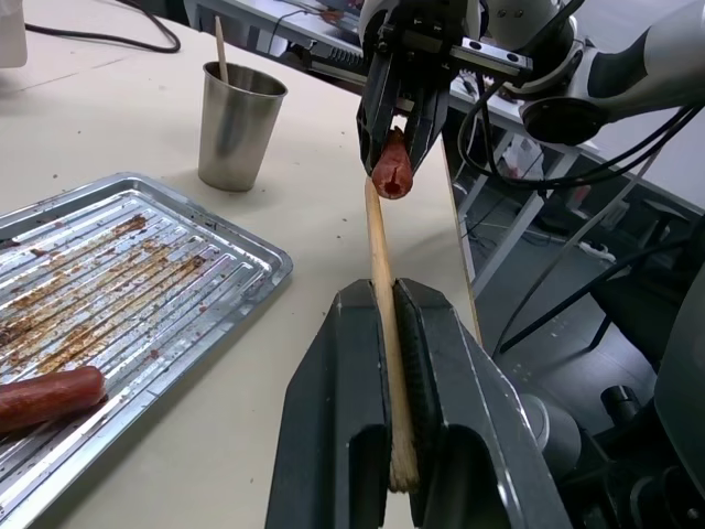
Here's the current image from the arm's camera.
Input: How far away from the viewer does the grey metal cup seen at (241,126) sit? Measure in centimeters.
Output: approximately 32.9 cm
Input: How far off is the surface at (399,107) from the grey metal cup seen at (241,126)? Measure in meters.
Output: approximately 0.149 m
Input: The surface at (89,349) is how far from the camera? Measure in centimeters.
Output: approximately 20.1 cm
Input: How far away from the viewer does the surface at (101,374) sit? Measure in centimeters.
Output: approximately 17.9 cm
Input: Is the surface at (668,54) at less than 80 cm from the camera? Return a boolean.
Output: true
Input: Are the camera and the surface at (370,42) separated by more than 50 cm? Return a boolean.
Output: false
